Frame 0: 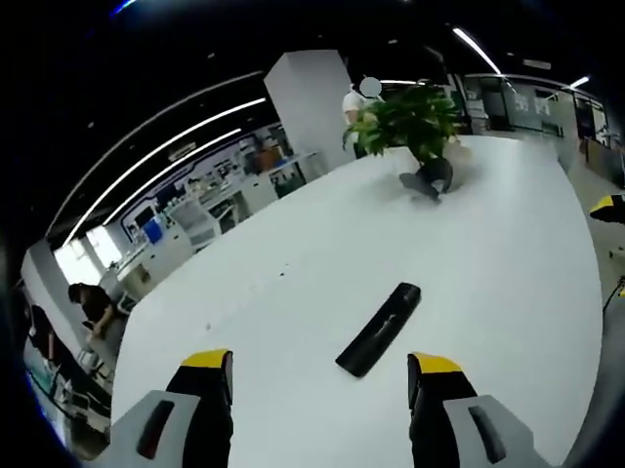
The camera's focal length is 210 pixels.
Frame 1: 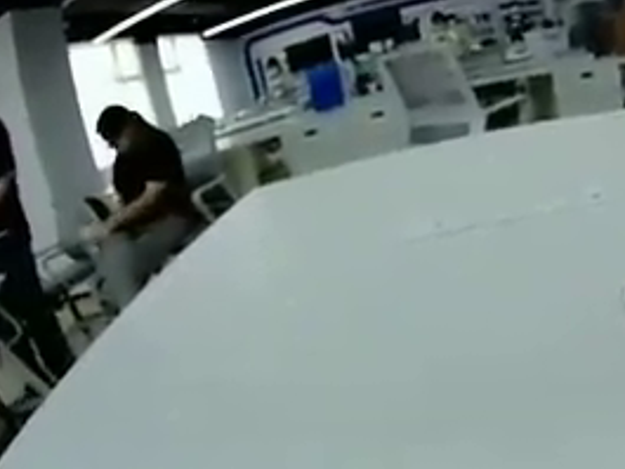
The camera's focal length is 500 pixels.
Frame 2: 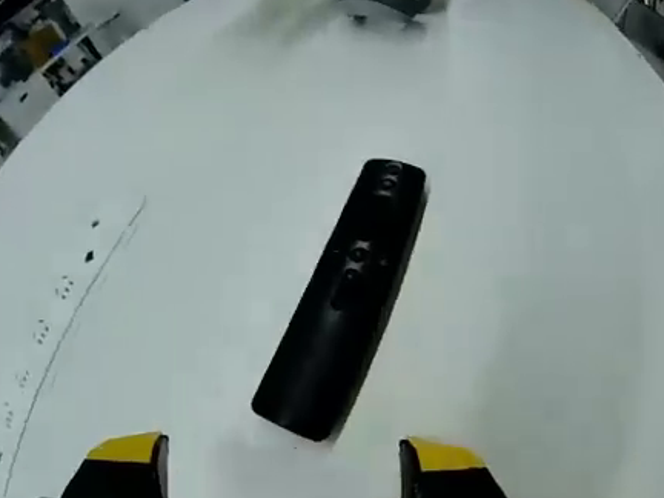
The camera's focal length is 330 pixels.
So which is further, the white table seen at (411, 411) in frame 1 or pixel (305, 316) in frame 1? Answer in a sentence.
Pixel (305, 316) in frame 1 sits farther back.

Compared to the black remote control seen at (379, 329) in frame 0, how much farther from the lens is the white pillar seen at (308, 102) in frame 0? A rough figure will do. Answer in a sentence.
I'd say 81 in.

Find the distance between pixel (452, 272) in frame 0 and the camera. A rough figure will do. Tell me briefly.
Close to 11 in.

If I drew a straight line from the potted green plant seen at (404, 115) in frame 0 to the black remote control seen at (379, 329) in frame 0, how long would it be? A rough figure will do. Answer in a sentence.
I'd say 21 in.

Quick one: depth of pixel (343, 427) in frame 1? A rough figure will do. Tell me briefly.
About 13 in.

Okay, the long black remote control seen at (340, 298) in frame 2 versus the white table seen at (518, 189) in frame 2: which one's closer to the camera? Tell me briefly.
Closer: the long black remote control

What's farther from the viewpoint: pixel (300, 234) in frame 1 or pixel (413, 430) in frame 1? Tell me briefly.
Probably pixel (300, 234) in frame 1.

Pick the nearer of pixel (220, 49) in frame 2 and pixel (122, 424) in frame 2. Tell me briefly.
Pixel (122, 424) in frame 2, I think.

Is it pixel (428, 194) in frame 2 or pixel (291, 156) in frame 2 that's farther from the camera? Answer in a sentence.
The more distant is pixel (291, 156) in frame 2.

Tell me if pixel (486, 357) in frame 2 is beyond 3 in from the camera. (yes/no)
yes

